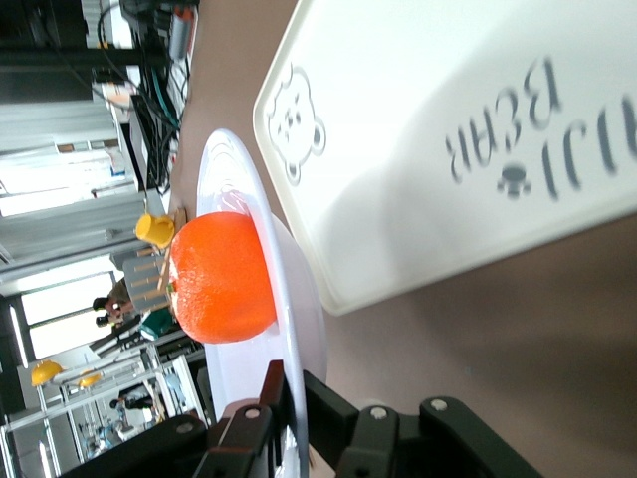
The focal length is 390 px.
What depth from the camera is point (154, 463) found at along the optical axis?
0.315ft

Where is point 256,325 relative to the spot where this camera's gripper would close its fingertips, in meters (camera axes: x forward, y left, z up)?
(0.035, 0.023, 0.016)

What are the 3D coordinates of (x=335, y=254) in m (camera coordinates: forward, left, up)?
(0.405, -0.016, -0.014)

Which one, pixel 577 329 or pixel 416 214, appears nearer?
pixel 577 329

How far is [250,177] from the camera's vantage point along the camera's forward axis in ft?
0.553

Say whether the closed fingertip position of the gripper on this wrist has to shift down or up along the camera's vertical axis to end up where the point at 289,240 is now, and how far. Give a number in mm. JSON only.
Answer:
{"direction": "up", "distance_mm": 60}

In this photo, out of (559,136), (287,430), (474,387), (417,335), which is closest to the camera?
(287,430)

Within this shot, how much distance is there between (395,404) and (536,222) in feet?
0.826

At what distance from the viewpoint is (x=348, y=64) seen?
1.038ft

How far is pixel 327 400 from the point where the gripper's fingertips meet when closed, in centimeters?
4.4

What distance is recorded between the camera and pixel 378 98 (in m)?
0.297

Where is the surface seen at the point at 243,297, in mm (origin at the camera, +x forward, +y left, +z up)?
(189, 38, -28)

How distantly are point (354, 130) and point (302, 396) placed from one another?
25.3 centimetres

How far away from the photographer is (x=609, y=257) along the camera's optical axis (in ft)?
0.631

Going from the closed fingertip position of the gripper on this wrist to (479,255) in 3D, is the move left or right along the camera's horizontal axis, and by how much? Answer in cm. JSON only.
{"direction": "right", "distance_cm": 11.6}

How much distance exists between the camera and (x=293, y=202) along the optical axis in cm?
45.9

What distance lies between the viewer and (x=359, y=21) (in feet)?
0.966

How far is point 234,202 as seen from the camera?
0.228m

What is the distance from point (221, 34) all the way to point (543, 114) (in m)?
0.469

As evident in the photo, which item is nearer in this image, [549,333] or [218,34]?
[549,333]

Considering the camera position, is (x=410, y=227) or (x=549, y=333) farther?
(x=410, y=227)

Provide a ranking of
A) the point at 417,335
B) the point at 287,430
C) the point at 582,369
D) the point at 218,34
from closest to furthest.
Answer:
the point at 287,430, the point at 582,369, the point at 417,335, the point at 218,34

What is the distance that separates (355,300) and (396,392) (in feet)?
0.330

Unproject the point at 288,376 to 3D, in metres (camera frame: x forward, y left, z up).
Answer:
(0.135, 0.012, -0.048)

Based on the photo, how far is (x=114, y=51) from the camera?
778mm

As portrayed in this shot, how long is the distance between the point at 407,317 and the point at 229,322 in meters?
0.194

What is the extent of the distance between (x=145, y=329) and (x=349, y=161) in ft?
2.881
